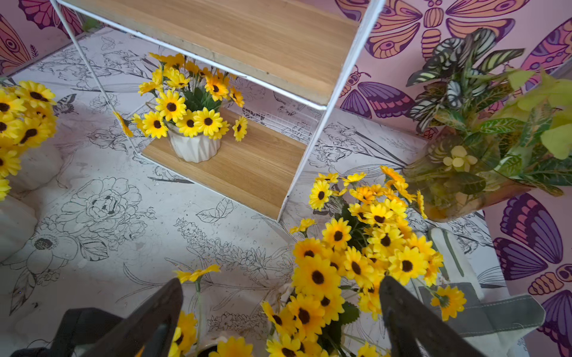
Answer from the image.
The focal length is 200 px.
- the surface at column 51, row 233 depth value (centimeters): 30.2
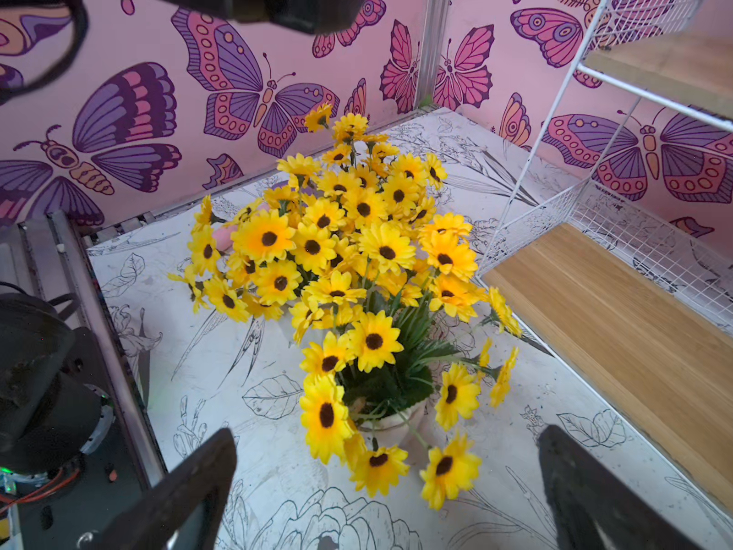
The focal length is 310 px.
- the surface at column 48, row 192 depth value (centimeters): 44.3
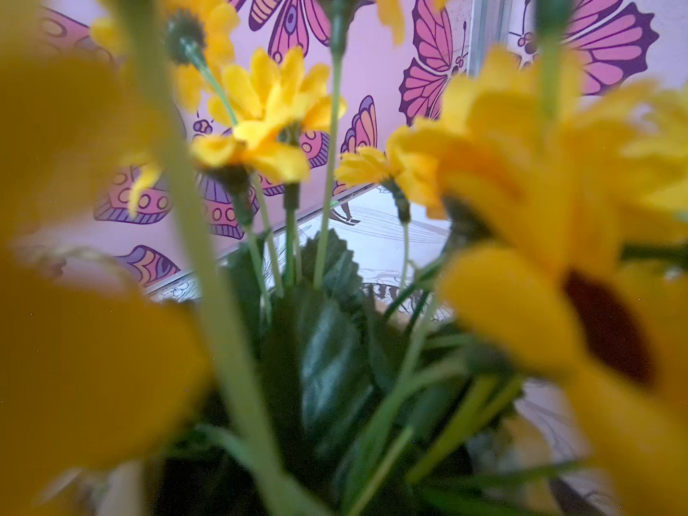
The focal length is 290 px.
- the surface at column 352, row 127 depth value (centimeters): 38.2
